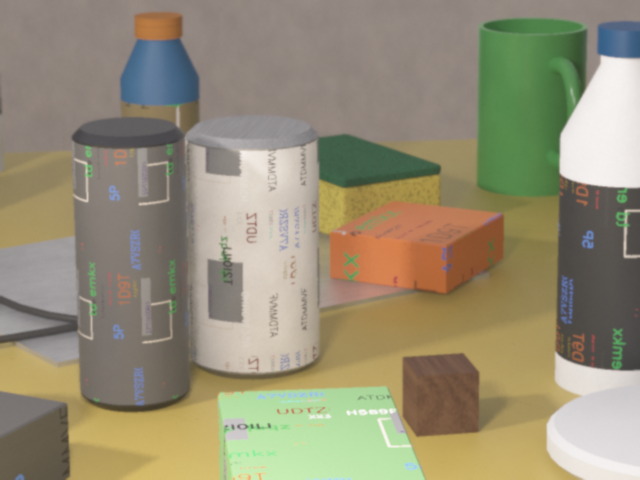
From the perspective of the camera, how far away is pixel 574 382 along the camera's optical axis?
1068 millimetres

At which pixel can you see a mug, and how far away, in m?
(526, 101), 1.448 m

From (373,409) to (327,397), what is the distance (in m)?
0.022

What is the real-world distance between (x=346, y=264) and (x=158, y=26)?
0.214 m

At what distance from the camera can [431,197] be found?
1366 mm

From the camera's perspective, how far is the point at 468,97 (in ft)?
13.948

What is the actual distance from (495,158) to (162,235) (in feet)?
1.592

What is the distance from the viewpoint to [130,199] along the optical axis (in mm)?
1015

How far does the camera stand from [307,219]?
42.62 inches

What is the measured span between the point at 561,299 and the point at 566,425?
0.102m

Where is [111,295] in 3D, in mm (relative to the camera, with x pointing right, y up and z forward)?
(-97, -26, 1027)

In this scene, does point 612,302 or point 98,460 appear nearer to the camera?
point 98,460

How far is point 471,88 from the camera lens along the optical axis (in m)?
4.243

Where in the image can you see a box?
[417,246]

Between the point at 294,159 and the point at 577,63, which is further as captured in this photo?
the point at 577,63

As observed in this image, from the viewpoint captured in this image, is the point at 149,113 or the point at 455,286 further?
the point at 149,113

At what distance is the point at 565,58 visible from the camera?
1.446 metres

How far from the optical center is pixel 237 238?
1.070 meters

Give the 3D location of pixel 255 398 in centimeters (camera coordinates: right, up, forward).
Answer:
(-2.4, -6.0, 82.7)
